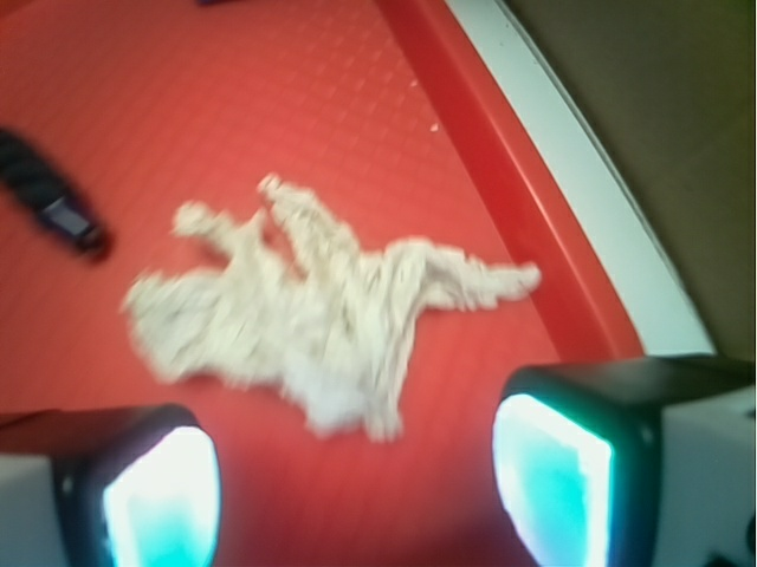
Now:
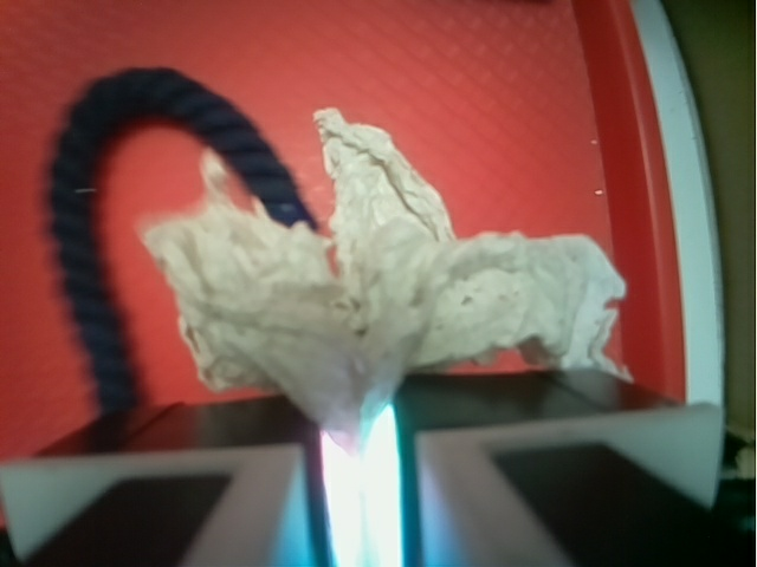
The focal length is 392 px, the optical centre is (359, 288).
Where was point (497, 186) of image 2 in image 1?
[309, 137]
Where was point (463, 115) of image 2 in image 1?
[255, 77]
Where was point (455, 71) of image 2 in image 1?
[240, 41]
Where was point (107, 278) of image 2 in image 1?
out of view
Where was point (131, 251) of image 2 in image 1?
out of view
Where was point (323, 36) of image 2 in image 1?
[97, 44]
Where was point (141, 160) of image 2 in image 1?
out of view
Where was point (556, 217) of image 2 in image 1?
[390, 155]
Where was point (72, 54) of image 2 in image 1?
out of view
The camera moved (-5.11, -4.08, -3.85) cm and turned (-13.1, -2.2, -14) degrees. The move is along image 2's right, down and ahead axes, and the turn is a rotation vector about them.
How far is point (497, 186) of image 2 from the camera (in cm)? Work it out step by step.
Match in image 1: (309, 137)
Lens distortion: small
Without the rotation = (309, 137) rotated by (13.1, 2.2, 14) degrees = (373, 16)
Shift in y = 16 - 186 = -170 px
Pixels from centre = 16 - 288 = -272 px
Depth = (focal length * move down - pixels from centre * move ahead) / shift = (392 * (-4.08) - (-272) * (-3.85)) / (-170) = (-1599.36 - 1047.2) / (-170) = -2646.56 / (-170) = 15.6 cm
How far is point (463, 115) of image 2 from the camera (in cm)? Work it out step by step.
Match in image 1: (255, 77)
Lens distortion: small
Without the rotation = (255, 77) rotated by (13.1, 2.2, 14) degrees = (329, -76)
Shift in y = -76 - 115 = -191 px
Pixels from centre = -76 - 288 = -364 px
Depth = (focal length * move down - pixels from centre * move ahead) / shift = (392 * (-4.08) - (-364) * (-3.85)) / (-191) = (-1599.36 - 1401.4) / (-191) = -3000.76 / (-191) = 15.7 cm
